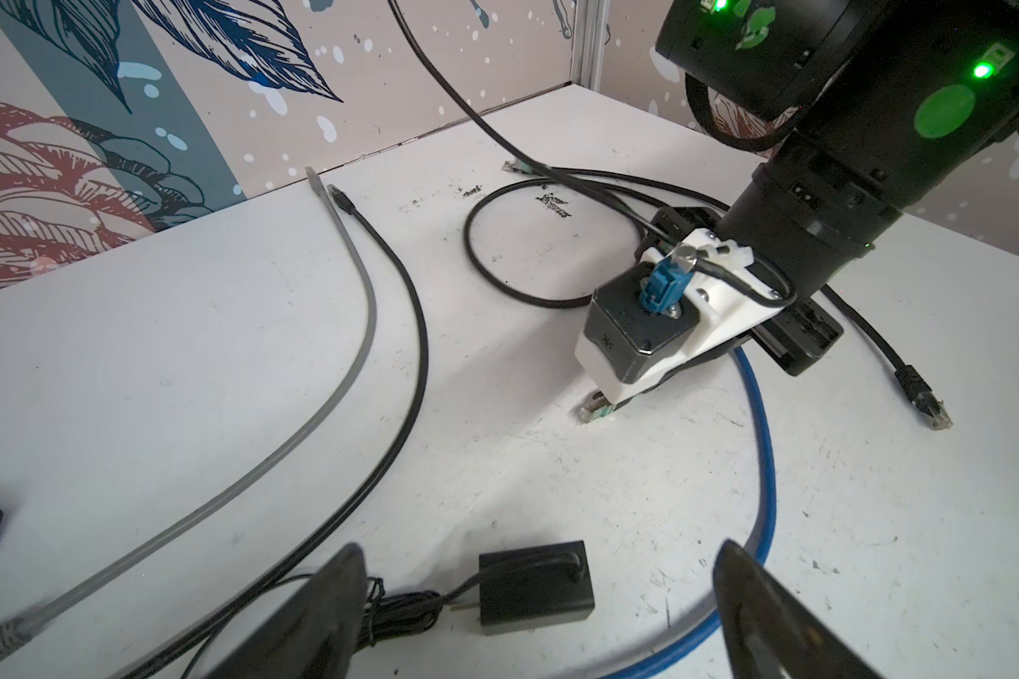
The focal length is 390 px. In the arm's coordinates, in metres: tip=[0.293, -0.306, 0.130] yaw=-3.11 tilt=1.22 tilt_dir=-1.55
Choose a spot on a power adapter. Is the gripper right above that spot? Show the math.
Power adapter: at (537, 597)
Where the gripper would land: (527, 631)
Gap right in the picture ≈ 0.004 m
Gap up in the picture ≈ 0.010 m
Picture right, in the arm's axes = (cos(yaw), sin(yaw)) = (cos(-3.11), sin(-3.11)) = (-1.000, -0.032)
Picture up, in the arm's axes = (-sin(yaw), cos(yaw)) = (0.032, -1.000)
Move = gap right × picture right + gap up × picture up = 0.004 × (-1.000, -0.032) + 0.010 × (0.032, -1.000) = (-0.004, -0.010) m
Target = tip + move = (0.293, -0.306) + (-0.004, -0.010) = (0.289, -0.316) m
Length of the move = √((-0.004)² + (-0.010)²) = 0.011 m
Lined up (within 0.02 m)? 0.011 < 0.02, so yes
